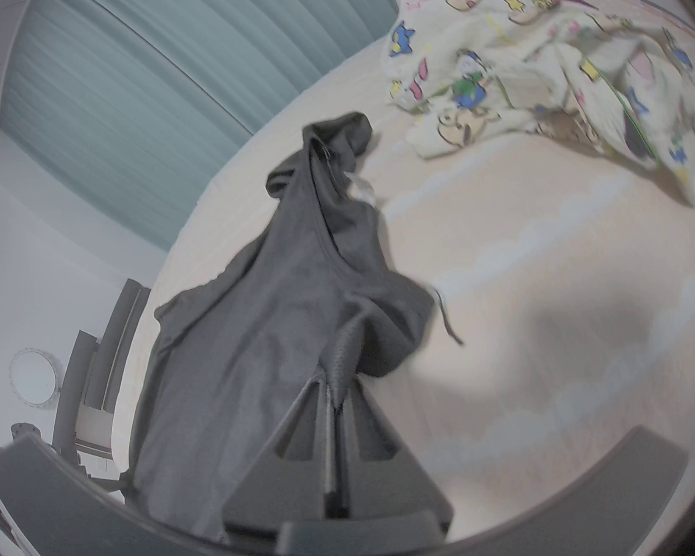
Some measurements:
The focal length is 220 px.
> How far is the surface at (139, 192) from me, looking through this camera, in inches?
roughly 51.8 in
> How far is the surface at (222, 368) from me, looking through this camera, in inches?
roughly 7.2 in
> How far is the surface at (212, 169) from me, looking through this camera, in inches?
roughly 53.8 in
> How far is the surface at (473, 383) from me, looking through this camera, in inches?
roughly 3.5 in
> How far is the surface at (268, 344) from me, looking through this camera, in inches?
roughly 6.4 in
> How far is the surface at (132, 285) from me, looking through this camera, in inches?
roughly 59.2 in
